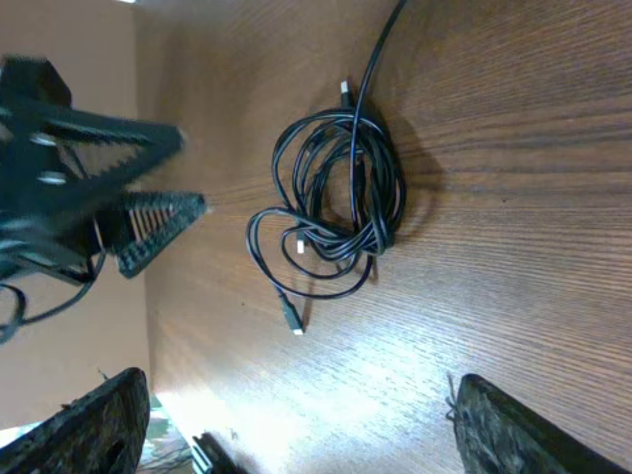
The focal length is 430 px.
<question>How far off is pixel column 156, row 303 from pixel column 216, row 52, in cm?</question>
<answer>51.2 centimeters.</answer>
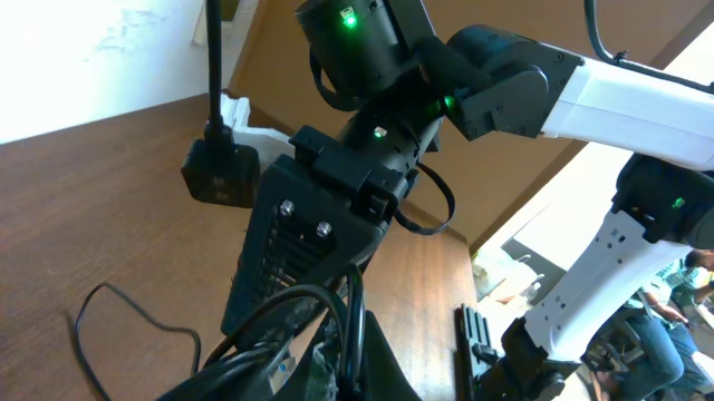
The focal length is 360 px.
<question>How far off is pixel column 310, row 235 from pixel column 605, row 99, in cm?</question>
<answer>22.7 centimeters.</answer>
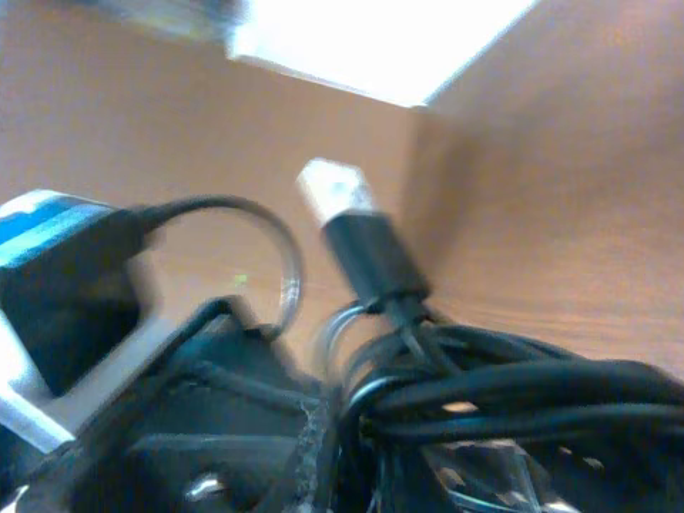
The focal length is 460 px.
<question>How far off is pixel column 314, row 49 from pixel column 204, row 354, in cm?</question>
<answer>75.8 centimeters.</answer>
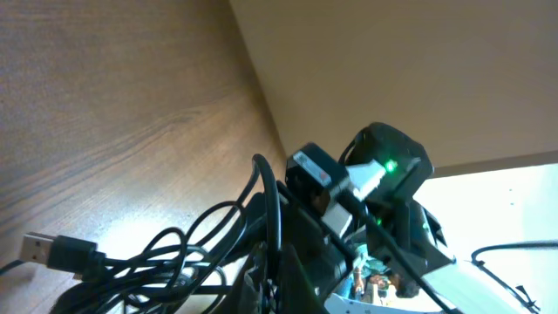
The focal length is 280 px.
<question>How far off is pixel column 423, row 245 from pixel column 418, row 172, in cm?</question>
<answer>8.2 centimeters.</answer>
